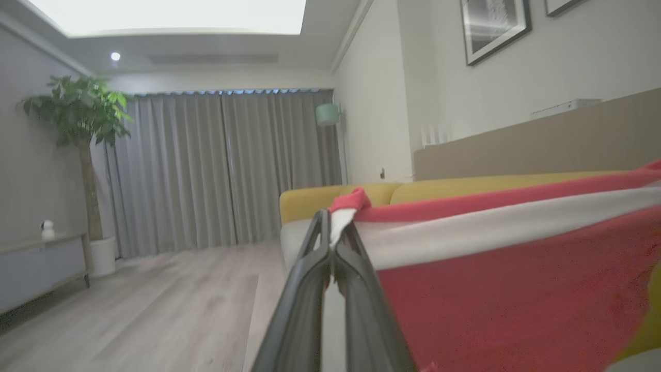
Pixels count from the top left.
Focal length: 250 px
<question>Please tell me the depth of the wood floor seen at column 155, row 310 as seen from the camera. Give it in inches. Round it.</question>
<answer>Roughly 63 in</answer>
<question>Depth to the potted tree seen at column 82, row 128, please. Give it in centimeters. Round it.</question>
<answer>Roughly 232 cm</answer>
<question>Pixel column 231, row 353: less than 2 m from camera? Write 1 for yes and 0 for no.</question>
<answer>1</answer>
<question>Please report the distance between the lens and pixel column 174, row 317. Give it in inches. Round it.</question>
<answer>Roughly 59 in</answer>
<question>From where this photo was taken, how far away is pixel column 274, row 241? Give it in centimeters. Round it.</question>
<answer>Roughly 336 cm</answer>
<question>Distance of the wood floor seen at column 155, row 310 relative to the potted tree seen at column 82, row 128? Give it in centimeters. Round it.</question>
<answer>Roughly 199 cm</answer>
